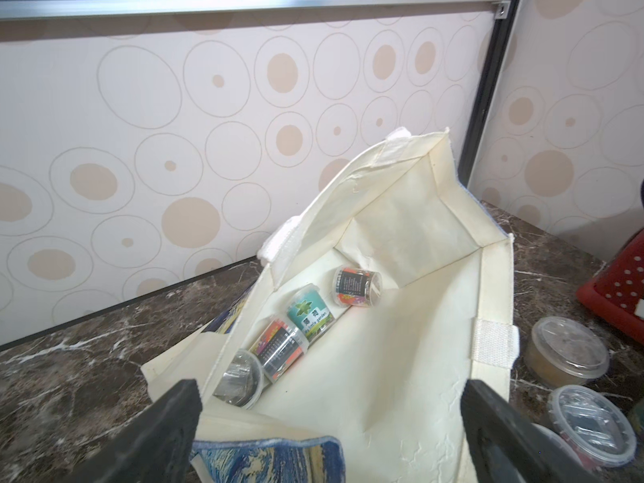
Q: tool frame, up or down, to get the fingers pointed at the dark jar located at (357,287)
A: In the gripper's frame, pointing straight at the dark jar located at (357,287) requires the gripper to move down.
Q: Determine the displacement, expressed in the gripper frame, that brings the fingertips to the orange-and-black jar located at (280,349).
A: It's 6.8 centimeters left, 20.2 centimeters down and 20.4 centimeters forward in the gripper's frame.
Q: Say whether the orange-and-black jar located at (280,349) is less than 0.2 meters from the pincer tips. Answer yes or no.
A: no
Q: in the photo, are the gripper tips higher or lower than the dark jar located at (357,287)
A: The gripper tips are lower in the photo.
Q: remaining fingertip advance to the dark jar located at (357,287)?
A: 29.2 centimeters more.
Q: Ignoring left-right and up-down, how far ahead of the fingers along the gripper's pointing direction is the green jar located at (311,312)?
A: About 25.4 centimeters.
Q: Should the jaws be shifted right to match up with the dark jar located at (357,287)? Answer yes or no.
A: yes
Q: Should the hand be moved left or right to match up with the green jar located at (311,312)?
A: Left, no doubt.
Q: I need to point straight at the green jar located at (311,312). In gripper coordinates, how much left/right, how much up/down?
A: To center the green jar located at (311,312) on the tool axis, the gripper moves 2.7 centimeters left and 18.4 centimeters down.
